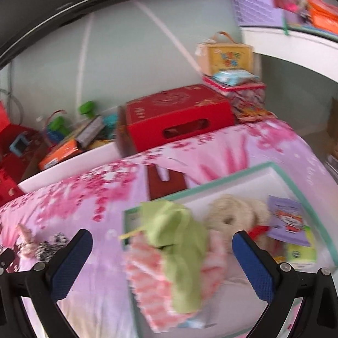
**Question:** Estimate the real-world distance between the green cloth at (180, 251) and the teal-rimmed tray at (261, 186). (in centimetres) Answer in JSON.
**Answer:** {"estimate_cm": 20.8}

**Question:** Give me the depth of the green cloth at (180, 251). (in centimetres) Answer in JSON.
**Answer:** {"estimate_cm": 15.8}

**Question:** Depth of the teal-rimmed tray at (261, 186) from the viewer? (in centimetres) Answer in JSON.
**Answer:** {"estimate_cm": 27.9}

